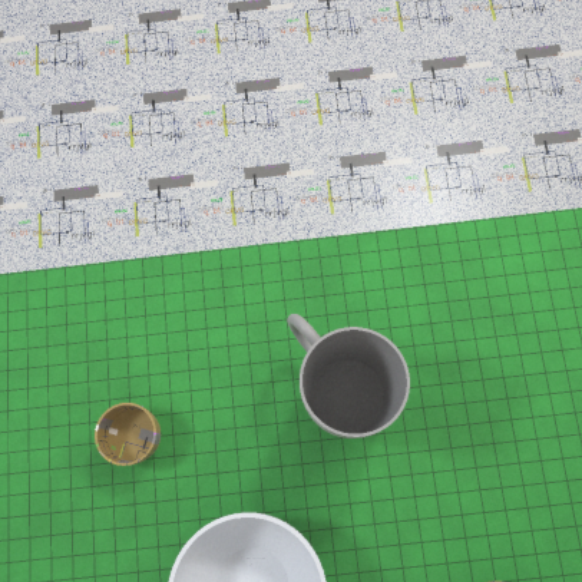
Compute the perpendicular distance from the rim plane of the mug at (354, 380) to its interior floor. 11 cm
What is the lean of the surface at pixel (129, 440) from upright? 90 degrees
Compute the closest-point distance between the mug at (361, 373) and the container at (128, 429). 13 cm
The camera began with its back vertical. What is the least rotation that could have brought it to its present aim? 75 degrees
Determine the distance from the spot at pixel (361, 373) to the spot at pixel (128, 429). 22 cm
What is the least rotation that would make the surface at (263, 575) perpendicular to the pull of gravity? 0 degrees
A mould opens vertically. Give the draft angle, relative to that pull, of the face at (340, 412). 90 degrees
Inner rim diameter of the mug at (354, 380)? 8 cm
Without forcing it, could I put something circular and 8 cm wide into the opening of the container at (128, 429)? nope
